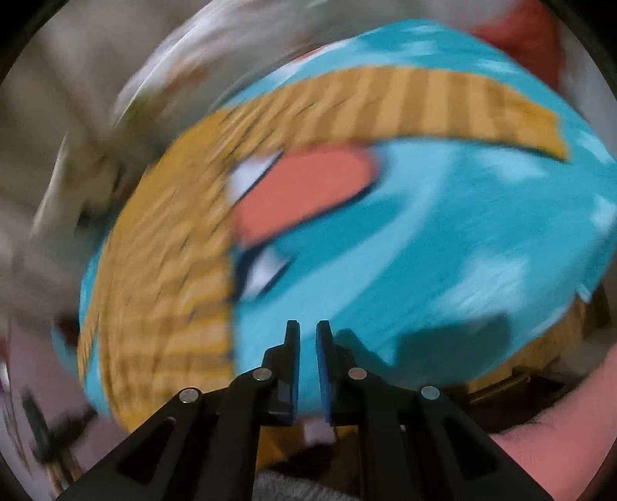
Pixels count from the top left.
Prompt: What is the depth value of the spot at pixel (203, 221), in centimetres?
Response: Roughly 25.4 cm.

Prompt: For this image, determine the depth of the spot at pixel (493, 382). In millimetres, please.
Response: Roughly 92 mm.

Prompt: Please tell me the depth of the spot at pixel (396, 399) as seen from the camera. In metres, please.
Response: Roughly 0.067 m.

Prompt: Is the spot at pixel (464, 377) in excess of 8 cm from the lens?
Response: Yes.

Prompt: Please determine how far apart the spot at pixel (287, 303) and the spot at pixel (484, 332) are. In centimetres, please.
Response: Roughly 13.6 cm.

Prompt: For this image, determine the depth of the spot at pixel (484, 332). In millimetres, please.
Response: Roughly 106 mm.

